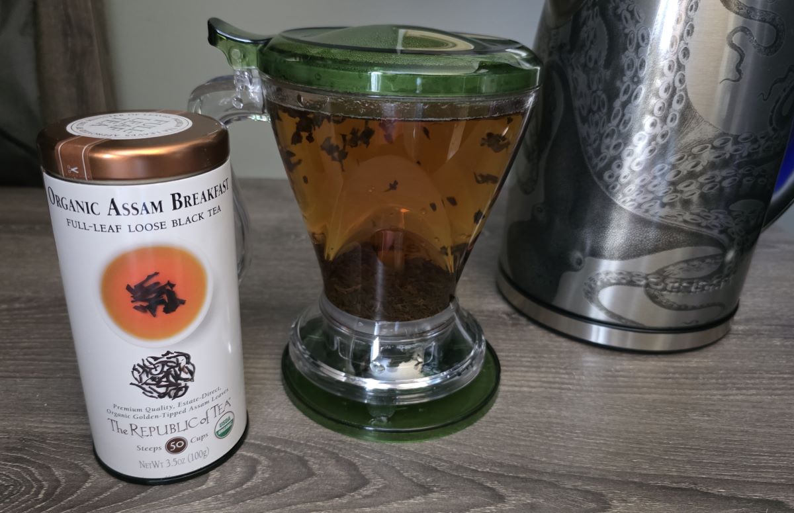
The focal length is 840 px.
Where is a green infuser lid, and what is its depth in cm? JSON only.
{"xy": [384, 59], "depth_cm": 34.7}
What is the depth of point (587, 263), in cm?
46.4
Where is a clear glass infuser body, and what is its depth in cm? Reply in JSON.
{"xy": [384, 206], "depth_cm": 40.4}
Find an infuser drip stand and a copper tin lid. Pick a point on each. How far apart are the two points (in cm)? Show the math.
Infuser drip stand: pixel (388, 353), depth ≈ 42.4 cm
Copper tin lid: pixel (133, 145), depth ≈ 31.1 cm
Gap across the image ≈ 12.9 cm
Depth gap = 42.4 - 31.1 = 11.3 cm
Total distance = √(gap across the image² + depth gap²) = √(12.9² + 11.3²) = 17.1 cm
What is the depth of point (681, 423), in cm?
41.6
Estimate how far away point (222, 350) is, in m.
0.362
